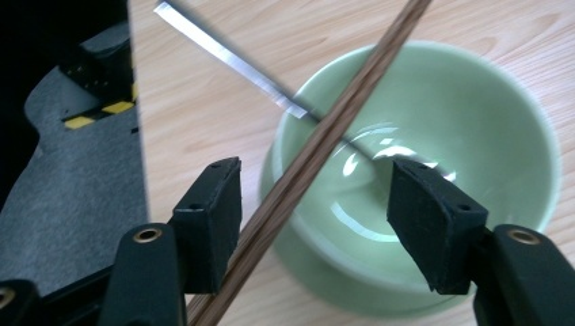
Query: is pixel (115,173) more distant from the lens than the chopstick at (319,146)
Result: yes
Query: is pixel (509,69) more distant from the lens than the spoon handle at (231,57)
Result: yes
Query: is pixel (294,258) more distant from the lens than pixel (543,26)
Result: no
